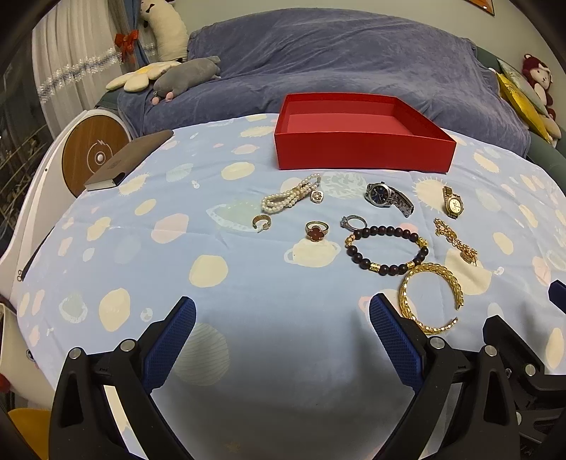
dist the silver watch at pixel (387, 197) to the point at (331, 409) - 0.189 meters.
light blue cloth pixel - (212, 269)
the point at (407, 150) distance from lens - 0.222 meters.
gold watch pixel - (453, 203)
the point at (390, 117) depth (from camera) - 0.383 meters.
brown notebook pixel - (124, 162)
